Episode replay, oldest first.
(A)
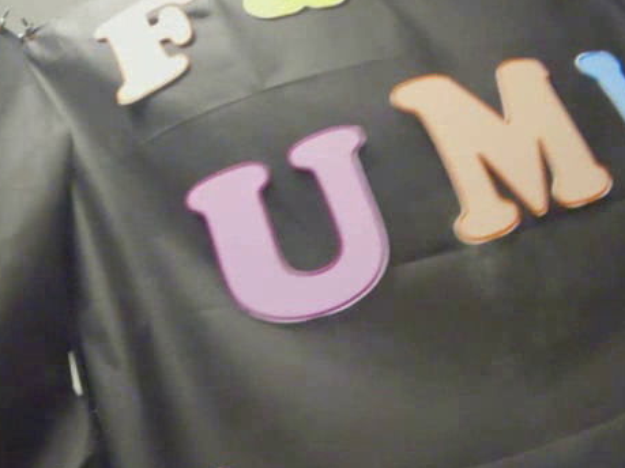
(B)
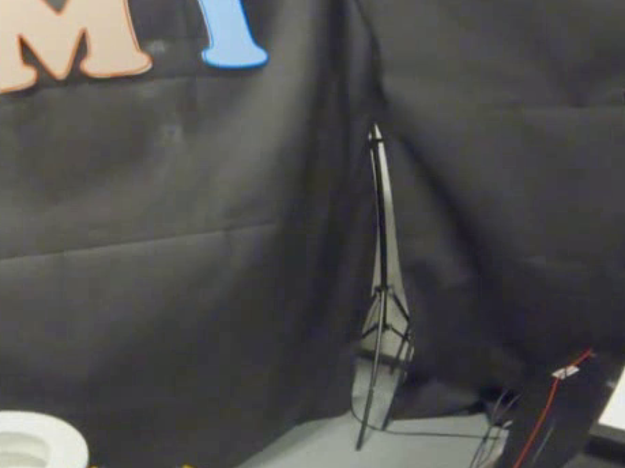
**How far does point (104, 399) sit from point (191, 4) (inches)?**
It's about 37.5 inches.

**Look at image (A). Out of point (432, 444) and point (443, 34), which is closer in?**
That's point (432, 444).

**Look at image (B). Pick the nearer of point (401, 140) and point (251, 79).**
I'd say point (251, 79).

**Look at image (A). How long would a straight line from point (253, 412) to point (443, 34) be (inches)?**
Approximately 32.4 inches.

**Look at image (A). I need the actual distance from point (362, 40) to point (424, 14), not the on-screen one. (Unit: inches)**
Roughly 6.8 inches in a straight line.

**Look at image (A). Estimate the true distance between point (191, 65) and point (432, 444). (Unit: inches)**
Somewhere around 33.6 inches.

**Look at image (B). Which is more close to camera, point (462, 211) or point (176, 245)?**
That would be point (176, 245).

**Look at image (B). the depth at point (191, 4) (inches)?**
31.4 inches or so.

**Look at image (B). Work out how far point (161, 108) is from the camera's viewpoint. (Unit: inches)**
Approximately 30.5 inches.

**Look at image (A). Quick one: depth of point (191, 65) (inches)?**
31.4 inches, roughly.

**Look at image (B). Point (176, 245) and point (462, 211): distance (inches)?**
roughly 23.8 inches

